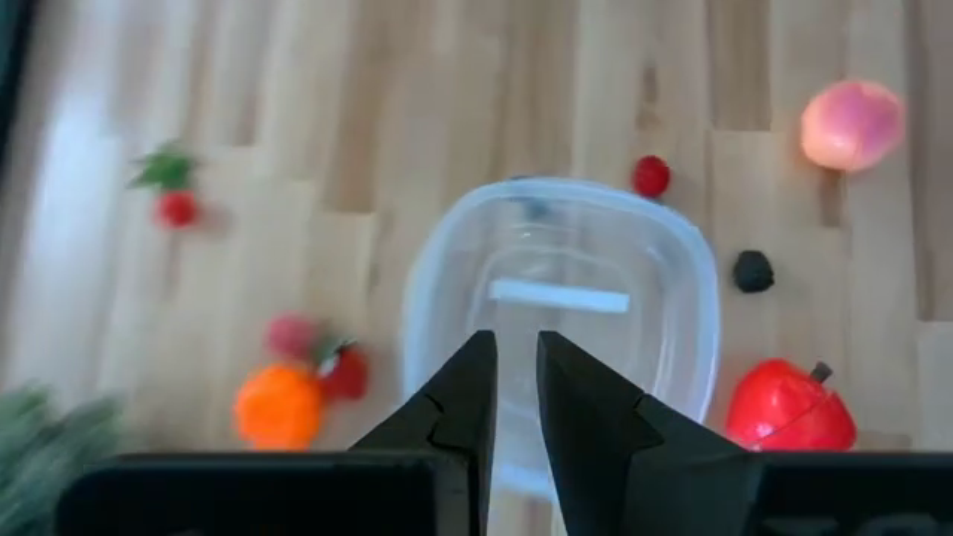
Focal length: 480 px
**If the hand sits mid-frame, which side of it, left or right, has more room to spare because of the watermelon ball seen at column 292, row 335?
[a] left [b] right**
[b]

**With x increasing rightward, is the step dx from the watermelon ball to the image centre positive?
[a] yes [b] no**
[a]

